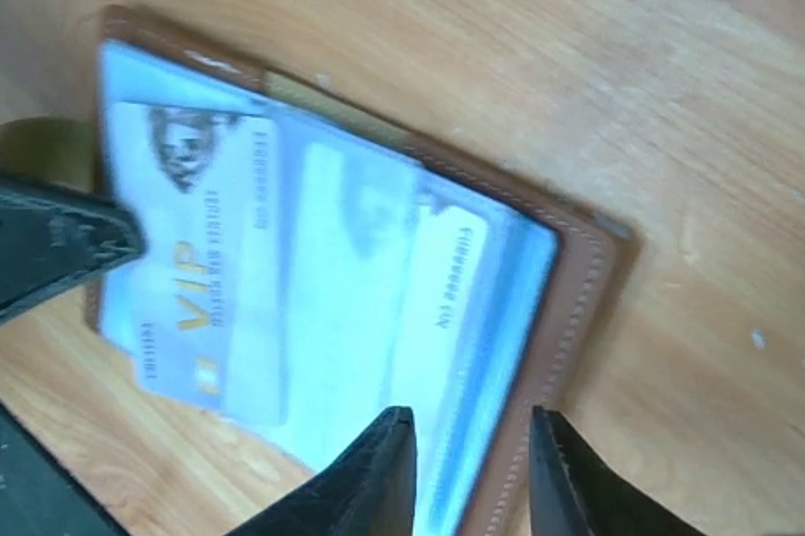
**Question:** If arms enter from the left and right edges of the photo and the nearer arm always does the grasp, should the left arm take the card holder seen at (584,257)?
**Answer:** No.

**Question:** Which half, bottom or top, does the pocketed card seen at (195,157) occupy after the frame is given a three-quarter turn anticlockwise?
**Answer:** Top.

